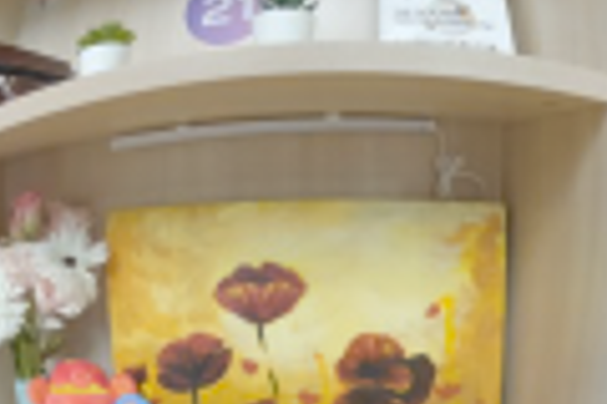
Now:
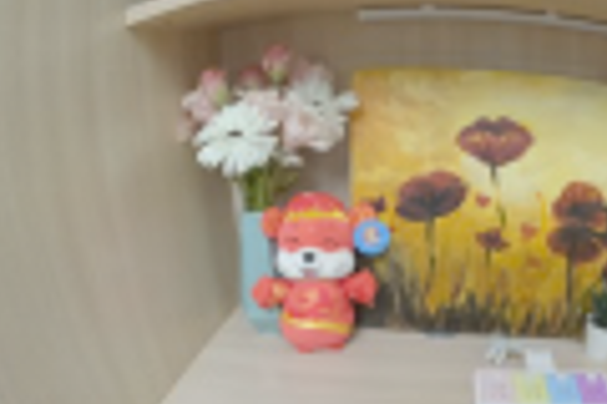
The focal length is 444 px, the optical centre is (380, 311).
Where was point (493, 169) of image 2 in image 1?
[259, 327]
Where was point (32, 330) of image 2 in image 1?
out of view
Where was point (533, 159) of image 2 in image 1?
[308, 311]
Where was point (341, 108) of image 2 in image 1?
[88, 265]
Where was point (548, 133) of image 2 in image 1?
[327, 276]
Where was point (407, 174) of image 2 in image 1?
[165, 338]
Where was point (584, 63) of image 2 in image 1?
[380, 174]
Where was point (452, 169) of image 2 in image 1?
[212, 330]
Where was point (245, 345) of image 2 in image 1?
out of view
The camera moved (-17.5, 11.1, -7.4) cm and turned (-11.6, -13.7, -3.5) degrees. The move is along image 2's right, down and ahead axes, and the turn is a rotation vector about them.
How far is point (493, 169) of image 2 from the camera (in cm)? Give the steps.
In image 1: (259, 327)
Lens distortion: too large to triangulate
Depth by eye ≈ 59.1 cm
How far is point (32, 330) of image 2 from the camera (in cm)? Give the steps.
In image 1: out of view, so can't triangulate
Depth by eye ≈ 33.5 cm
